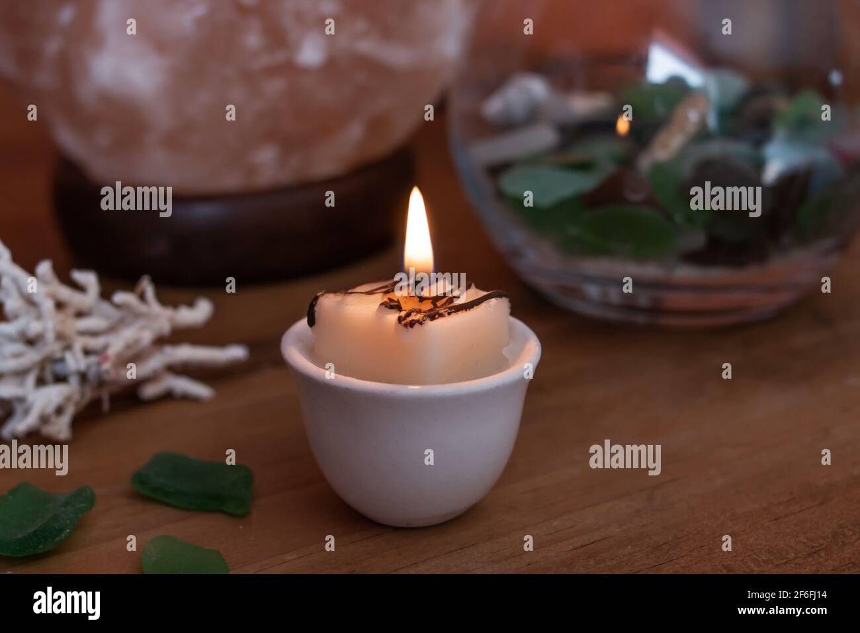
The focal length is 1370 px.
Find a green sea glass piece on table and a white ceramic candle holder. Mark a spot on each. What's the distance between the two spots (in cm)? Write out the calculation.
Green sea glass piece on table: at (195, 483), depth ≈ 36.2 cm
White ceramic candle holder: at (407, 429), depth ≈ 32.5 cm
Offset in the image plane ≈ 5.9 cm
Depth offset = 36.2 - 32.5 = 3.7 cm
Straight-line distance = √(offset in the image plane² + depth offset²) = √(5.9² + 3.7²) = 7.0 cm
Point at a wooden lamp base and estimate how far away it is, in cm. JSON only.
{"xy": [237, 226], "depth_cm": 50.0}
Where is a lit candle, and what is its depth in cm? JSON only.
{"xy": [412, 321], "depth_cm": 31.9}
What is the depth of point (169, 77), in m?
0.474
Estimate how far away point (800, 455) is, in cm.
38.6
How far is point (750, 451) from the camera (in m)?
0.388
